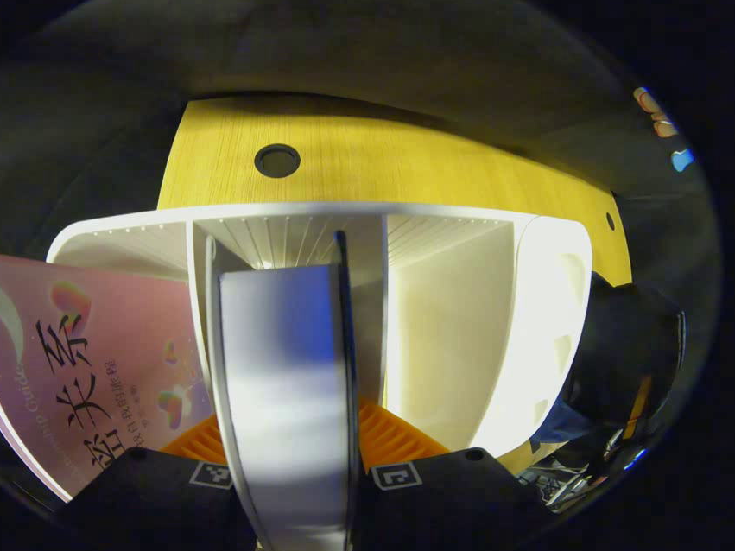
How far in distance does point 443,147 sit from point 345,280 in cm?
36.6

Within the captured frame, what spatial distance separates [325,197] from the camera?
28.8 cm

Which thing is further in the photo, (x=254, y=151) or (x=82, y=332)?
(x=254, y=151)

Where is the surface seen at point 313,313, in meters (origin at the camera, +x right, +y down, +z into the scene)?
(-0.014, 0.012, 0.072)

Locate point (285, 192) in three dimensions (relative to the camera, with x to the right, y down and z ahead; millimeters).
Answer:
(-85, -103, 275)

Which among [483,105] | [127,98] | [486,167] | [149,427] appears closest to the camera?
[149,427]

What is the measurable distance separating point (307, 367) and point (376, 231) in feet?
0.217

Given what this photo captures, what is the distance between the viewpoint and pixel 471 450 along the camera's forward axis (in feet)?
0.244

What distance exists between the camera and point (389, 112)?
33.1 cm

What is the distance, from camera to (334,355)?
71mm

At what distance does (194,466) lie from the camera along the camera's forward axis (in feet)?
0.175

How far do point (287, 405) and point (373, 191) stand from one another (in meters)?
0.286

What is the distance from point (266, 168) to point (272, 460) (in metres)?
0.301

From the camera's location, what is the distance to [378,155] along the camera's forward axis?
0.315 meters

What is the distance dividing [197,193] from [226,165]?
4.9cm

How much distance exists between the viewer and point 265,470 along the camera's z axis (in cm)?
5.9

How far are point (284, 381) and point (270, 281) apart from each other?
31mm

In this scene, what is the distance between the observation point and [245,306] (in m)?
0.068

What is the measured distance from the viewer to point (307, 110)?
0.294 metres

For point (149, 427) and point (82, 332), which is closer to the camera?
point (82, 332)

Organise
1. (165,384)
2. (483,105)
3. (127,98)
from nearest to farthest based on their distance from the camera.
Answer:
(165,384) → (127,98) → (483,105)

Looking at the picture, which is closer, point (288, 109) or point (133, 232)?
point (133, 232)

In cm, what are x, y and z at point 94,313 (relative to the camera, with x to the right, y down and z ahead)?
(-10.2, 1.7, 6.6)
